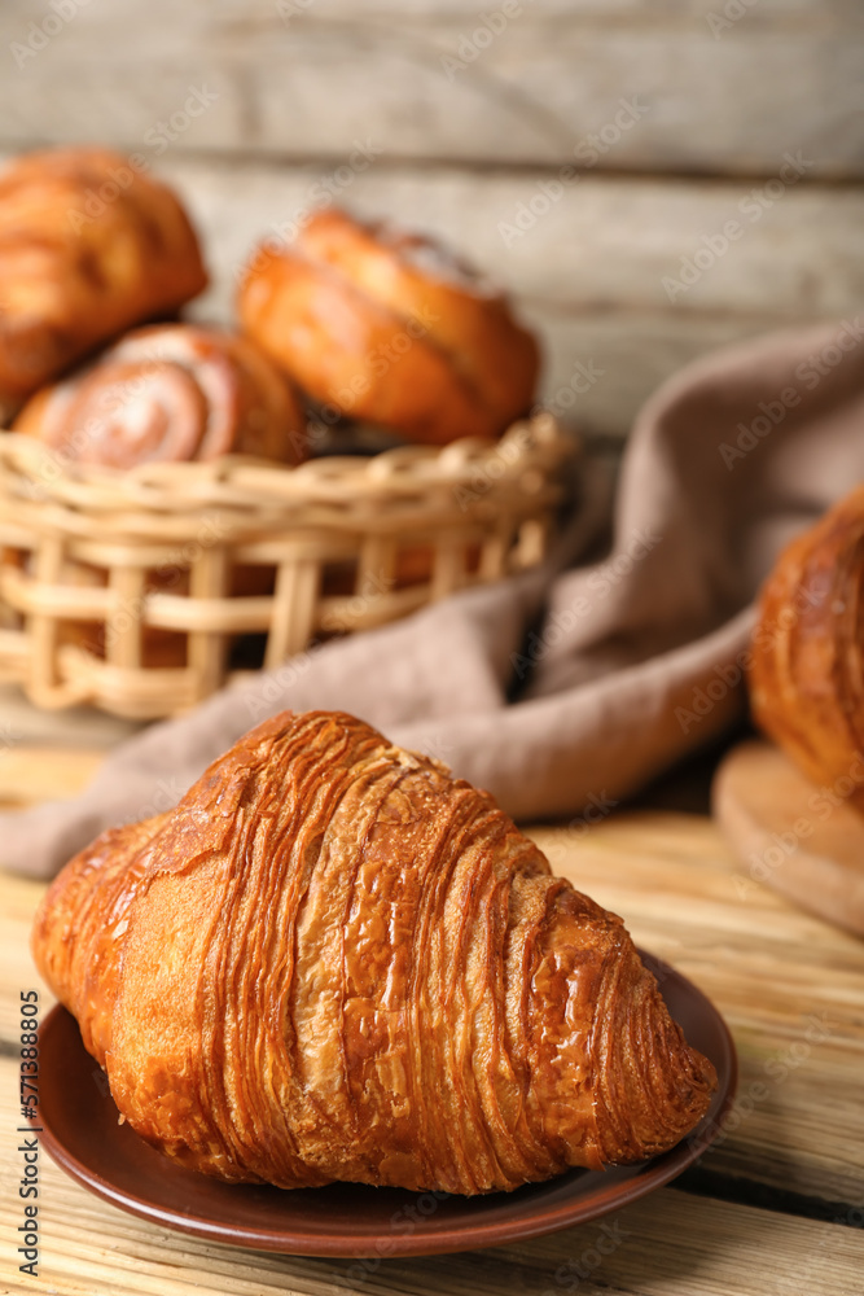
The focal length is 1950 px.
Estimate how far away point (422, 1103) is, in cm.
44.1
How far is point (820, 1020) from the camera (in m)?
0.580
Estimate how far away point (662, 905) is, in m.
0.663
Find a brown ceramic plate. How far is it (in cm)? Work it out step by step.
Position in the image: (345, 1204)
Edges: (65, 1168), (713, 1137)
Size in the image = sqrt((713 - 65)^2 + (1168 - 1137)^2) = 649 px
Physical size ≈ 14.8 cm
Distance = focal length * physical size / size in the image = 1950 * 14.8 / 649 = 44.5 cm
